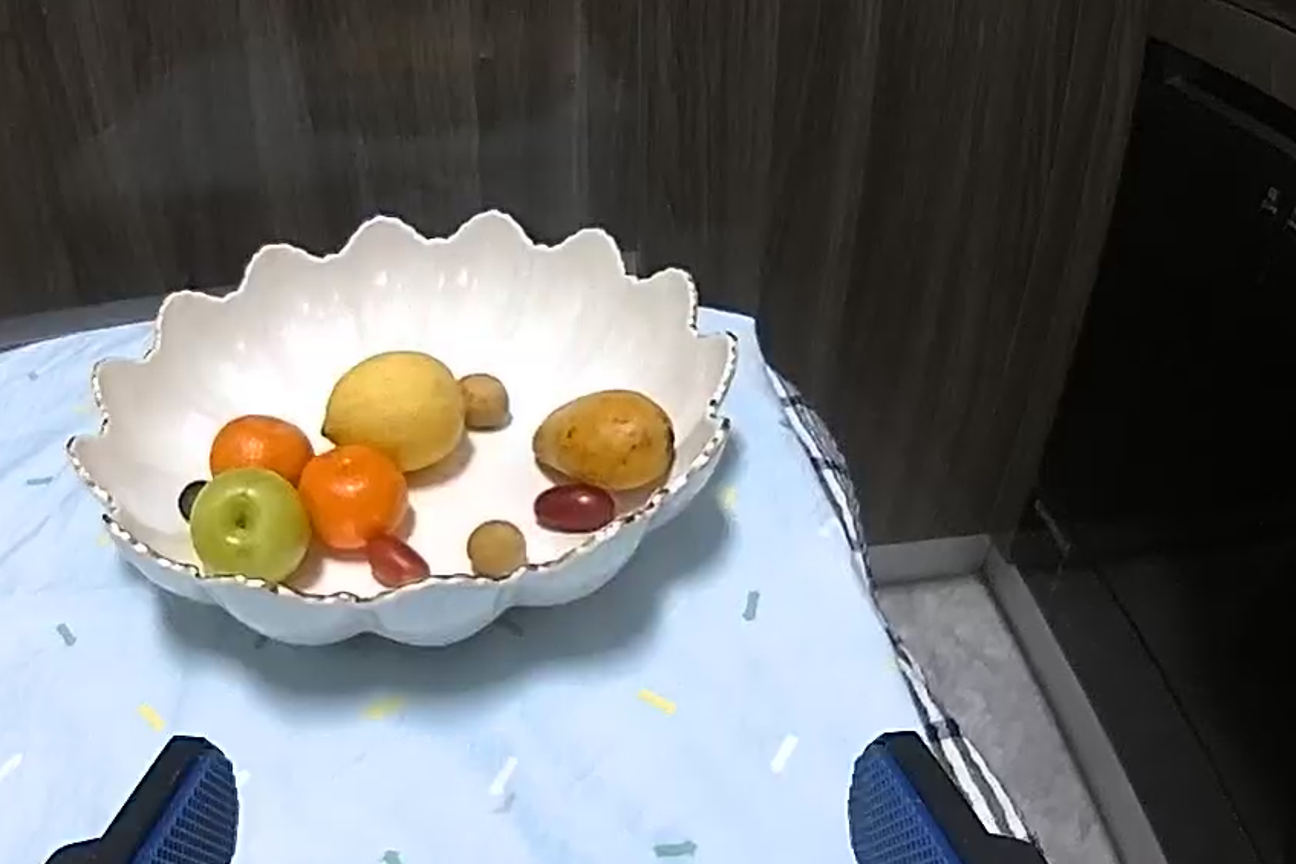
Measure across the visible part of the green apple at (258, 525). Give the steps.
Physical size ≈ 4.9 cm
Endpoints: (190, 515), (312, 533)
Size in the image = √((312 − 190)² + (533 − 515)²) = 123 px
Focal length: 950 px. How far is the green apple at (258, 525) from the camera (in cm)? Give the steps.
Distance = focal length × physical size ÷ size in the image = 950 × 4.9 ÷ 123 = 37.8 cm
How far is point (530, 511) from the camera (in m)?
0.408
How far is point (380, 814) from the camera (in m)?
0.301
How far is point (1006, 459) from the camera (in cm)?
86.2
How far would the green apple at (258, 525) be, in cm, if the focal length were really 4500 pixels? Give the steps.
Distance = focal length × physical size ÷ size in the image = 4500 × 4.9 ÷ 123 = 179.3 cm
